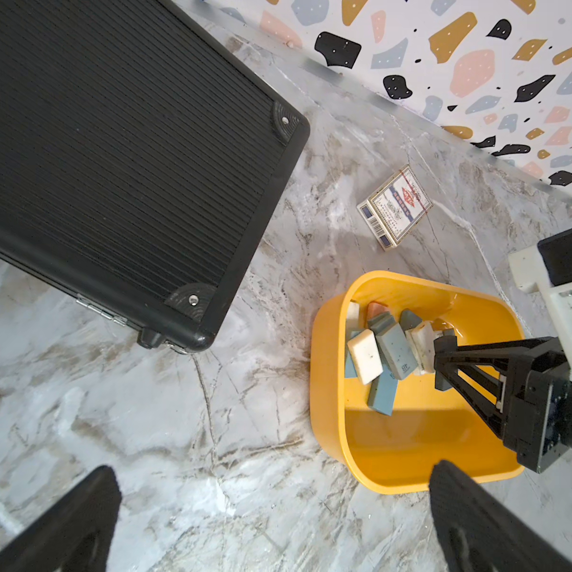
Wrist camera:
Input: Where does the black case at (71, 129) sit relative to the end effector, in its frame, along all three axes?
Output: left: 121 millimetres; up: 85 millimetres; forward: 151 millimetres
Input: How far does the arm still need to advance before the fingertips are even with the shallow yellow plastic storage box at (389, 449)?
Output: 157 millimetres
Input: To get my fingers lined up with the shallow yellow plastic storage box, which way and how far do I move sideways?
Output: right: 113 millimetres
